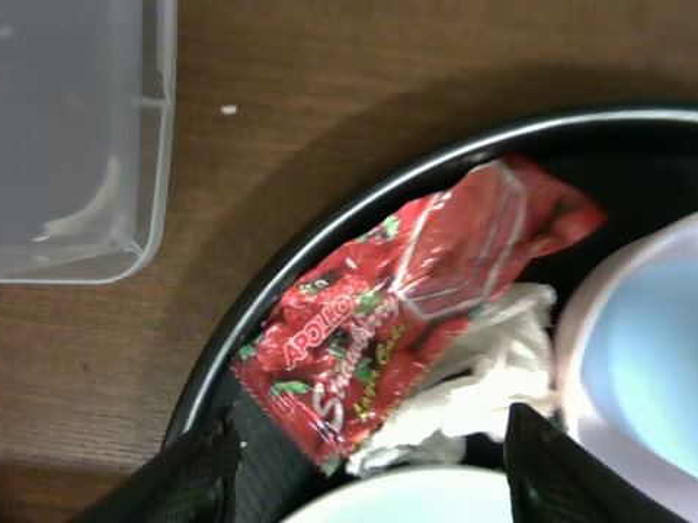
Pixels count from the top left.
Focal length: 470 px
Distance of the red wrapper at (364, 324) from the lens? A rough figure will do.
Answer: around 18 cm
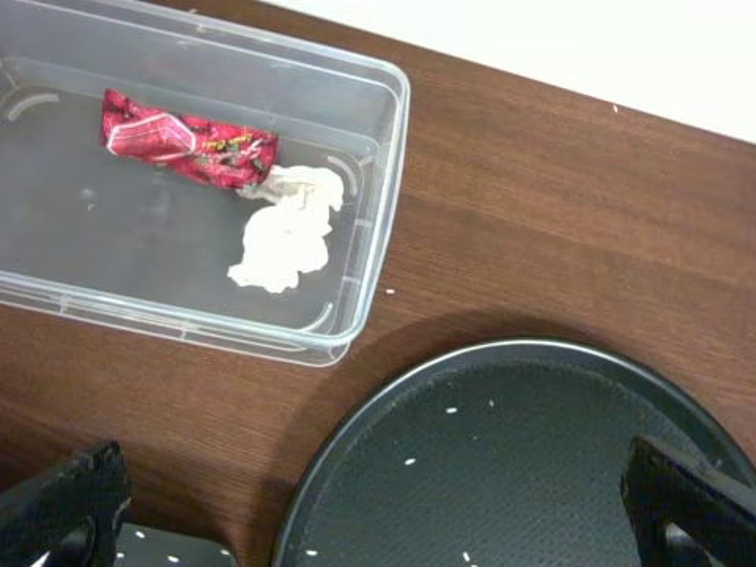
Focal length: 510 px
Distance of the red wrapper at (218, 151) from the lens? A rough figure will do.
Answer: around 38 cm
